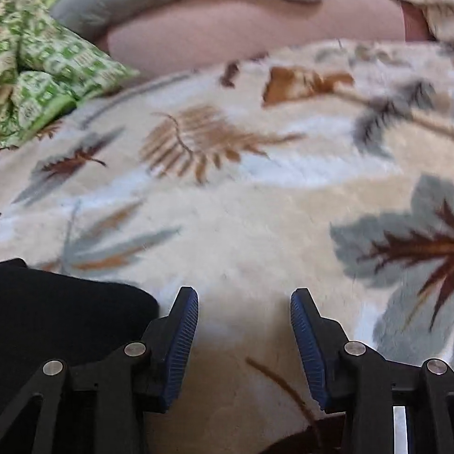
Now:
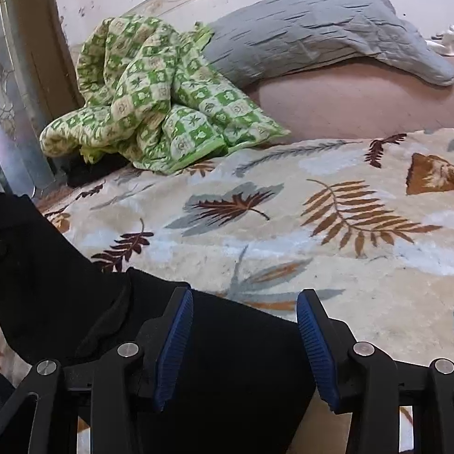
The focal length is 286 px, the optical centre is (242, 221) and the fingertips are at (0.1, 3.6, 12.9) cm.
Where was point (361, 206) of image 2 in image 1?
[206, 129]
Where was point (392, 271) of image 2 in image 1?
[241, 193]
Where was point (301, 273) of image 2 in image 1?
[135, 217]
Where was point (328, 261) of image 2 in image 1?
[165, 197]
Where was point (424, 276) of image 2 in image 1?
[285, 192]
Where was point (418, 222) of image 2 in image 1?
[273, 133]
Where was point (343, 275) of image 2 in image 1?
[181, 209]
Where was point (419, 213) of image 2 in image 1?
[277, 125]
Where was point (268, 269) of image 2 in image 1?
[99, 220]
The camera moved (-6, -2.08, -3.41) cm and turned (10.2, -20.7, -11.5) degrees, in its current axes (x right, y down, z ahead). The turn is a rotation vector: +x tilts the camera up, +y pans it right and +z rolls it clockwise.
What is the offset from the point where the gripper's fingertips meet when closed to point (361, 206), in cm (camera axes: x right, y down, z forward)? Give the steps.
Match in image 1: (206, 129)
Lens distortion: too large to triangulate
Depth ≈ 31.8 cm
Right of the camera ≈ 14.1 cm
Down from the camera ≈ -1.7 cm
From the fingertips = (right, down, depth) − fingertips = (14.1, -1.7, 31.8) − (0.1, 3.6, 12.9) = (14.0, -5.3, 18.9) cm
Is that point where the fingertips would close? no
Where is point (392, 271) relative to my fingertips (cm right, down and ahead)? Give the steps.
Match in image 1: (241, 193)
Lens distortion: too large to triangulate
Depth ≈ 22.0 cm
Right of the camera ≈ 13.0 cm
Down from the camera ≈ 4.4 cm
From the fingertips = (right, down, depth) − fingertips = (13.0, 4.4, 22.0) − (0.1, 3.6, 12.9) = (12.9, 0.8, 9.1) cm
Is that point where the fingertips would close? no
